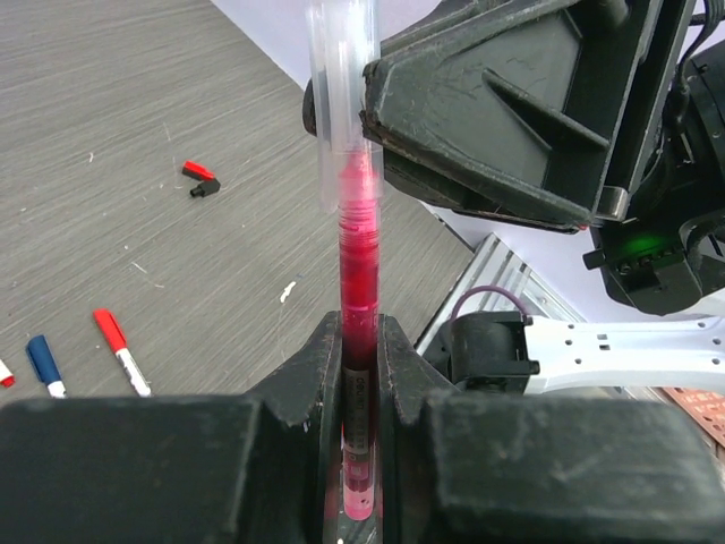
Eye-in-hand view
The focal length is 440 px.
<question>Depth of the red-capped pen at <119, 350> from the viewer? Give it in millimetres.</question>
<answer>379</answer>
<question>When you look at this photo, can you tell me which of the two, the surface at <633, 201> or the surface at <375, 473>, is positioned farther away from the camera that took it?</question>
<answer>surface at <633, 201></answer>
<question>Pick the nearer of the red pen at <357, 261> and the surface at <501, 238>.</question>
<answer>red pen at <357, 261></answer>
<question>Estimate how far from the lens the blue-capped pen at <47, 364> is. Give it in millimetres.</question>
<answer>347</answer>
